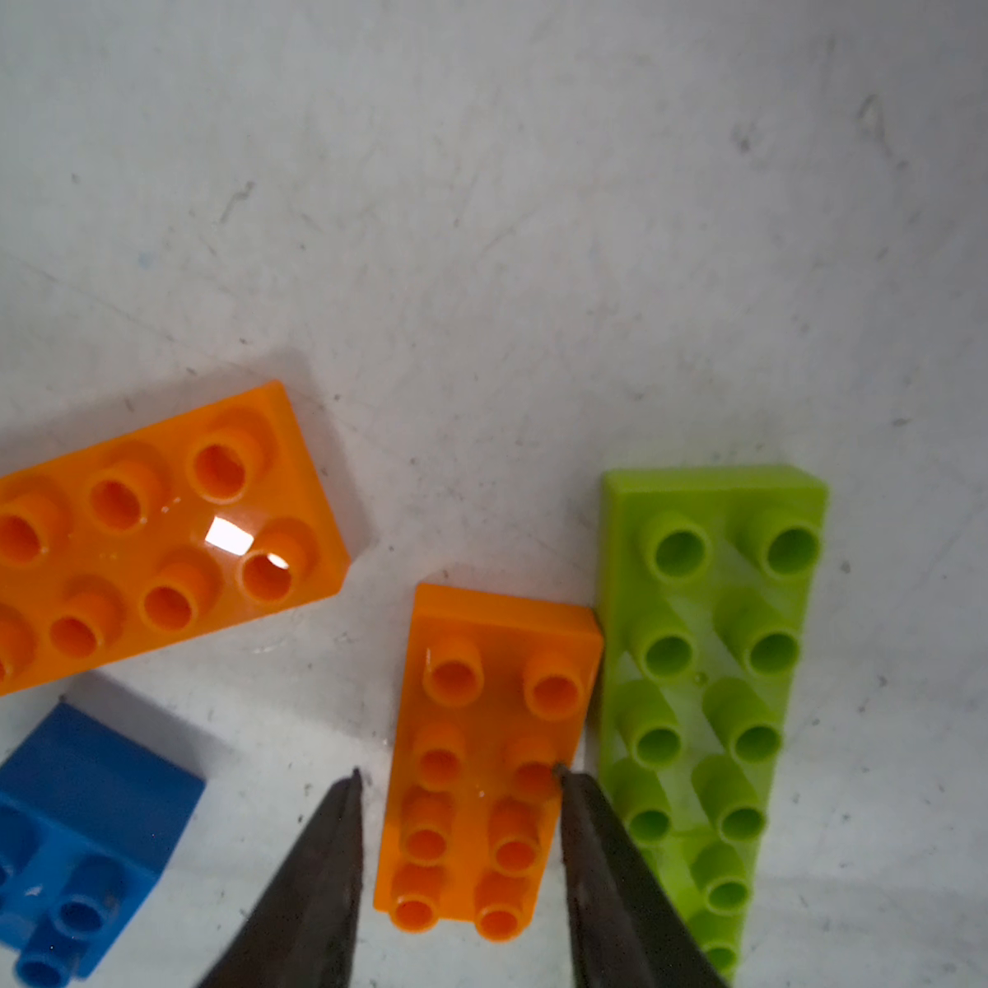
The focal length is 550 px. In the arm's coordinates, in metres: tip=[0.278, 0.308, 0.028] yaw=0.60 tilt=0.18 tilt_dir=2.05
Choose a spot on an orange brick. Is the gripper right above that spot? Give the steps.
Orange brick: at (487, 845)
Where the gripper would land: (470, 796)
Offset right in the picture ≈ 0.003 m
Offset up in the picture ≈ -0.009 m
Picture right, in the arm's axes = (cos(yaw), sin(yaw)) = (cos(0.60), sin(0.60)) = (0.825, 0.565)
Picture up, in the arm's axes = (-sin(yaw), cos(yaw)) = (-0.565, 0.825)
Move = offset right × picture right + offset up × picture up = 0.003 × (0.825, 0.565) + (-0.009) × (-0.565, 0.825) = (0.008, -0.006) m
Target = tip + move = (0.278, 0.308) + (0.008, -0.006) = (0.286, 0.302) m
Length of the move = √(0.008² + (-0.006)²) = 0.010 m
Lined up (within 0.02 m)? 0.010 < 0.02, so yes
